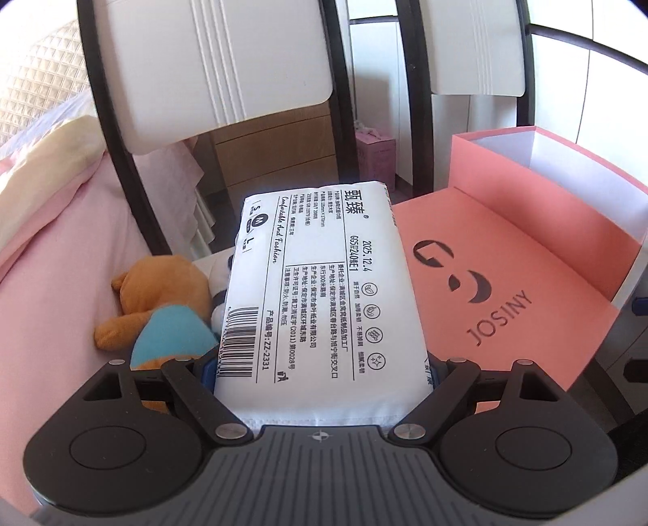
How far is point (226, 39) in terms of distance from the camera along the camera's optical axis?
28.6 centimetres

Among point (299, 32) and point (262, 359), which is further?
point (299, 32)

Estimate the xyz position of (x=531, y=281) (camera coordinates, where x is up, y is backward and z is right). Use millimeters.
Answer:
(-12, -286, 242)

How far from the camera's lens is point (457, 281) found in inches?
11.87

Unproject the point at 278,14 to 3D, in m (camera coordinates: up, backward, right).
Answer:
(0.331, -0.285, -0.054)

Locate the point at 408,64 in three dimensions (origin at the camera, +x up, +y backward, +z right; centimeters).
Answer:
(32.3, -37.9, 13.8)

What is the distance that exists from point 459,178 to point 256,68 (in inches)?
13.74

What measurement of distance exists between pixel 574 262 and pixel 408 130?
0.879m

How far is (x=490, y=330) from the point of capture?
0.250m

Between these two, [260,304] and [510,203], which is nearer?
[260,304]

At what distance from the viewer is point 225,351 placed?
105 millimetres

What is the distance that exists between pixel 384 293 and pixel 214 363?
0.070m

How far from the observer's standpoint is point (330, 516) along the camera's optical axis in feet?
0.125

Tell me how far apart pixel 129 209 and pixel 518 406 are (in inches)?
17.46

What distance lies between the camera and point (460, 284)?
298 mm

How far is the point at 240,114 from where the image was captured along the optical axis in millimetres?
350

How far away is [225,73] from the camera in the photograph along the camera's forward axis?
31.2cm

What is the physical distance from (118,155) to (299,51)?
0.273 meters

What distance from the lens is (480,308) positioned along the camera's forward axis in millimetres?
271

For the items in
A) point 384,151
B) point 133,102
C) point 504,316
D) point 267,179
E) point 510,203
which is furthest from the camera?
point 384,151

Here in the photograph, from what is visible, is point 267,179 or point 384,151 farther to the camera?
point 384,151

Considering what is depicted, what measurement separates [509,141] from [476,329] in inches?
17.61

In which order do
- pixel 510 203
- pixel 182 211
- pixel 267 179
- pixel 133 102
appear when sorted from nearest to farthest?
pixel 133 102, pixel 510 203, pixel 182 211, pixel 267 179
